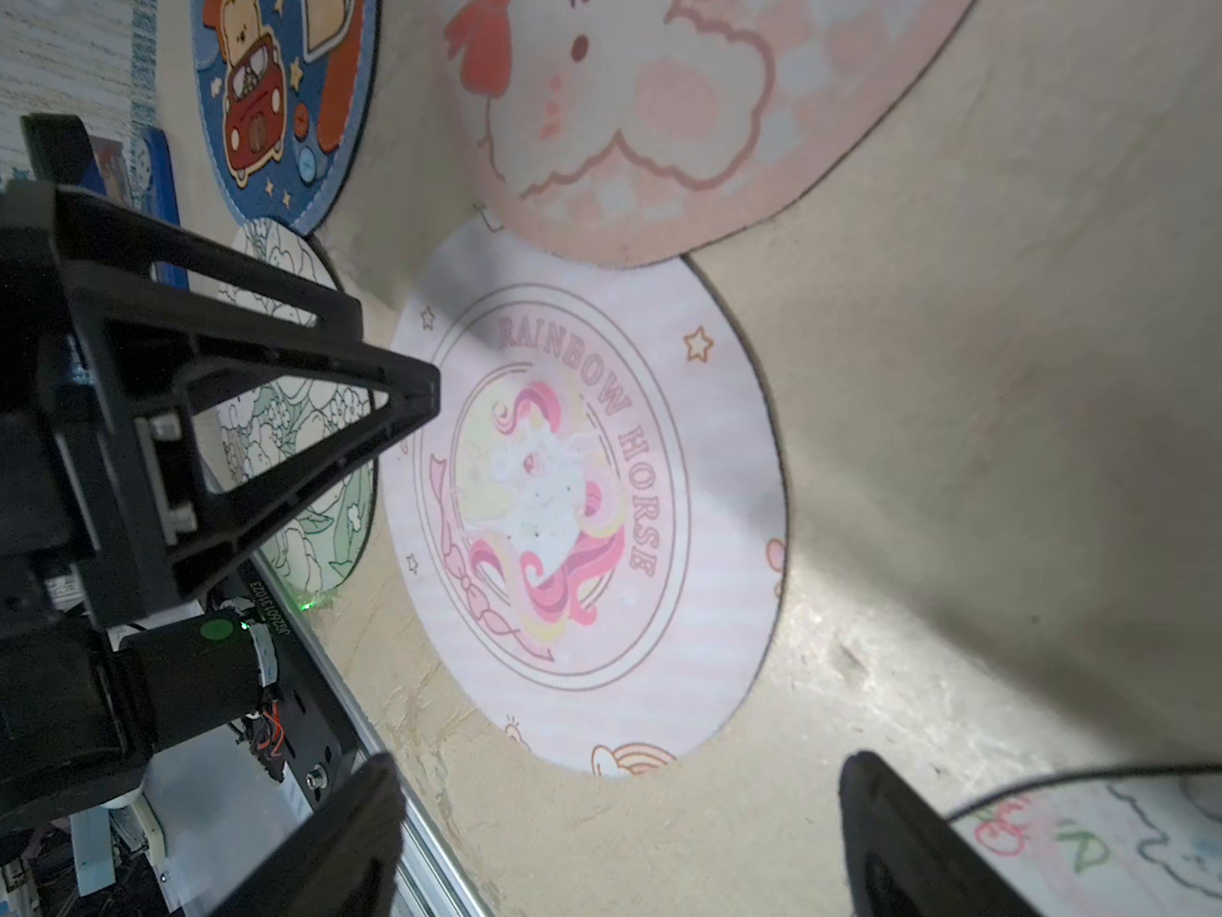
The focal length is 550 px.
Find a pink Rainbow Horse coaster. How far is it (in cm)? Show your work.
Position in the image: (585, 494)
Opposite edges: (559, 763), (604, 269)
Size in pixels = √((604 − 559)² + (763 − 269)²) = 496 px
Real size ≈ 16.0 cm
Depth = focal length × real size / size in pixels = 550 × 16.0 / 496 = 17.7 cm
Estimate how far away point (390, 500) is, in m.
0.244
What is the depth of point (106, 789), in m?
0.270
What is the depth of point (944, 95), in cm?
10.6
